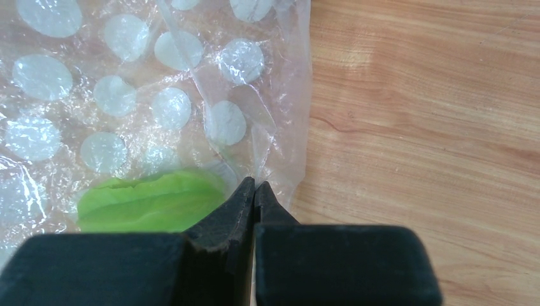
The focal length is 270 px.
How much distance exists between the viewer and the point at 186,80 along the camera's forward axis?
0.593 feet

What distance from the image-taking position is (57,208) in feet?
0.647

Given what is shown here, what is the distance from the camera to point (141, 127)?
188mm

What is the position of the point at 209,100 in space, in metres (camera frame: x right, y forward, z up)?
(-0.038, 0.179, 0.033)

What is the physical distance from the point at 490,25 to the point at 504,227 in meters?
0.123

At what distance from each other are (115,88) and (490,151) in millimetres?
247

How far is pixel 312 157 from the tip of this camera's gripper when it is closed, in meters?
0.050

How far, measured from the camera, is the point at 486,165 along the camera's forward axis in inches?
6.60

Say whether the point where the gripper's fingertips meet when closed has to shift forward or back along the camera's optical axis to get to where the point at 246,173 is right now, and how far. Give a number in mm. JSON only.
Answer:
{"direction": "forward", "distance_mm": 30}

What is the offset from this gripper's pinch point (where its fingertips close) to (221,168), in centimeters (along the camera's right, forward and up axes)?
(-2.4, 3.2, 0.7)

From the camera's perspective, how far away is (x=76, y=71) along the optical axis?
188 millimetres

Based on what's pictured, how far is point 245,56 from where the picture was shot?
17.3 centimetres

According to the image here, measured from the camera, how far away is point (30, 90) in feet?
0.625

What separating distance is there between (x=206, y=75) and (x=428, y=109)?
0.143m

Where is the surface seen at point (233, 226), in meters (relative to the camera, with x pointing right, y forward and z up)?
(-0.010, 0.084, -0.023)

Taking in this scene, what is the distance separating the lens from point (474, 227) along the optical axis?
0.172m

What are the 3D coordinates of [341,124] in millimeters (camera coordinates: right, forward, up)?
(48, 177, 17)

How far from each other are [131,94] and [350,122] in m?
0.149

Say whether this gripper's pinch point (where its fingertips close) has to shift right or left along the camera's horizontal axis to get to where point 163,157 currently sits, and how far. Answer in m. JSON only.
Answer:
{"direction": "left", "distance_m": 0.065}

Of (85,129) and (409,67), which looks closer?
(409,67)

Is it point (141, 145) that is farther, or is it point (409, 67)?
point (141, 145)

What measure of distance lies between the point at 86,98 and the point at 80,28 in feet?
0.153

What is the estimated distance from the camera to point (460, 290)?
176 mm

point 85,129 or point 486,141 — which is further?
point 85,129

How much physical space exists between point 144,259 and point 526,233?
0.225 metres
